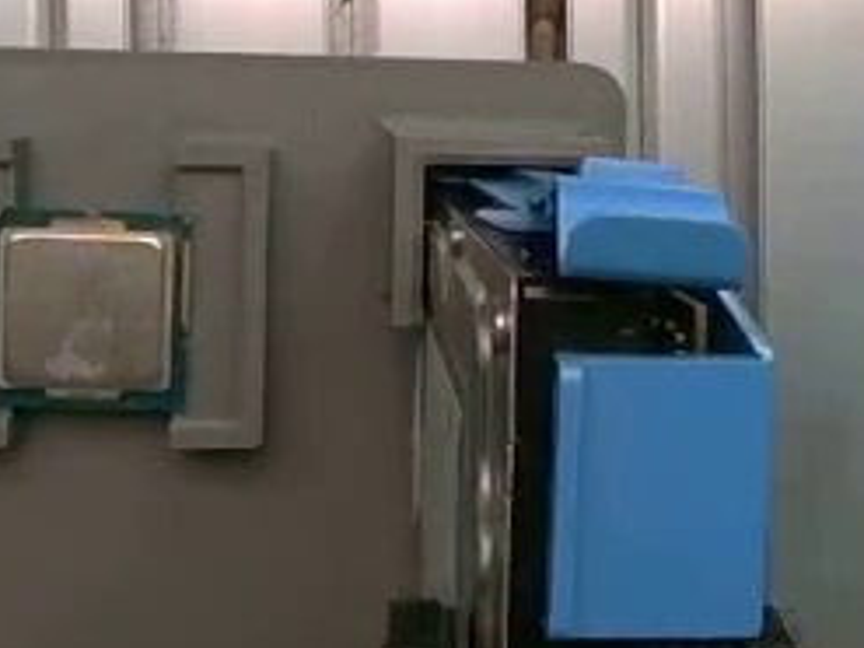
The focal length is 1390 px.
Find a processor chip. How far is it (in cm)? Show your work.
Position in the image: (89, 285)
Opposite edges: (89, 215), (89, 408)
Apparent size = 408 - 215 = 193 px
Actual size ≈ 3.6 cm
Distance from the camera = focal length × actual size / apparent size = 1390 × 3.6 / 193 = 25.9 cm
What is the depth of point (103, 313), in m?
0.26
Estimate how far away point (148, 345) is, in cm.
25.9
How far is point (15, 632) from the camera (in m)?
0.27
